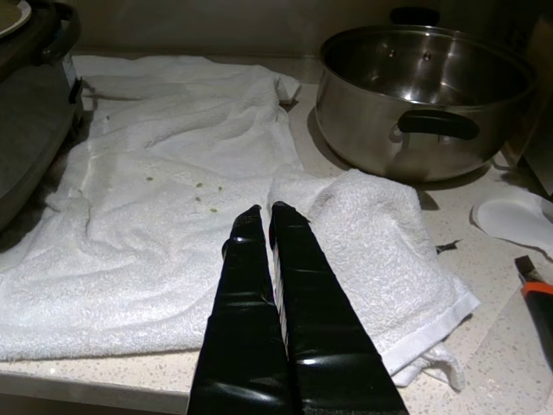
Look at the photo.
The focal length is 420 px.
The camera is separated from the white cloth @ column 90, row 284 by 39.1 cm.
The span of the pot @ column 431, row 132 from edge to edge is 22.5 cm.
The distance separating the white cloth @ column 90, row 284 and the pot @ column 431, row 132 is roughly 35.6 cm.
